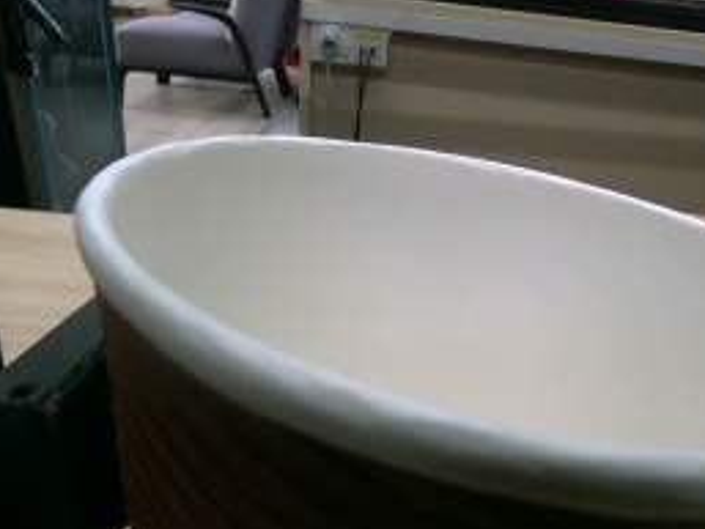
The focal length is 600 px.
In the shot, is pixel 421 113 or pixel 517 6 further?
pixel 421 113

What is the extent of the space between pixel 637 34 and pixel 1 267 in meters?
1.34

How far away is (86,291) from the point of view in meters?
0.32

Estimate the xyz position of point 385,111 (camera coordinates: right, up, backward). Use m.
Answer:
(0.080, 0.361, -1.397)

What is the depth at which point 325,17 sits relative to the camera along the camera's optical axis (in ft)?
4.31

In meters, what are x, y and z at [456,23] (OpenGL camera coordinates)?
(0.229, 0.528, -1.284)

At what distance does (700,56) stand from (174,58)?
8.282 ft

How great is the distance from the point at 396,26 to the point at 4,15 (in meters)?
0.81

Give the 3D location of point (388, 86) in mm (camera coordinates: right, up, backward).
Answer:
(85, 411, -1371)

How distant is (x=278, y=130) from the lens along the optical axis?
9.758ft

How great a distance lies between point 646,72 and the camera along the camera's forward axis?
131.1 cm

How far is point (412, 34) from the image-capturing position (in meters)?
1.31

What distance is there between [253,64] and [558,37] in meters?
2.16

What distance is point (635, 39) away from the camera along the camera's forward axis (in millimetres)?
1265

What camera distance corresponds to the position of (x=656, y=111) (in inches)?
53.04

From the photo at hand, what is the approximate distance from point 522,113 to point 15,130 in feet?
3.66

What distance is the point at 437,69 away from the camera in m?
1.34

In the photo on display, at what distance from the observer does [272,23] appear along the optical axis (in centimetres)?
323.1

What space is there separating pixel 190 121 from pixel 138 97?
564 mm
